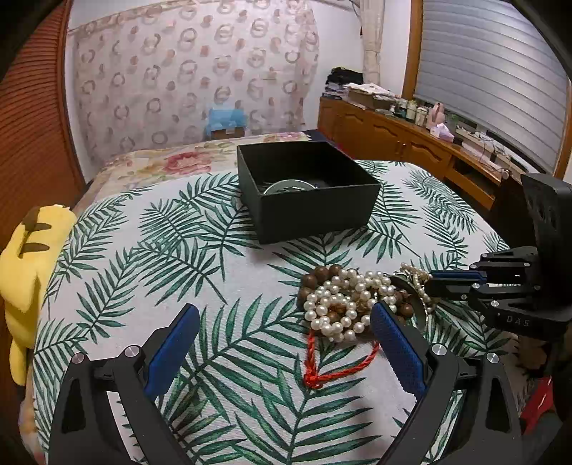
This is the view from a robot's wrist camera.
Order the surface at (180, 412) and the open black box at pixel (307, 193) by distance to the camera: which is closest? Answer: the surface at (180, 412)
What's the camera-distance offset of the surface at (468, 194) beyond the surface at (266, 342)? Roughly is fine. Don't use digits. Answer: seven hundred sixty-four millimetres
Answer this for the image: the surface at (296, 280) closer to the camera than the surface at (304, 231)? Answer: yes
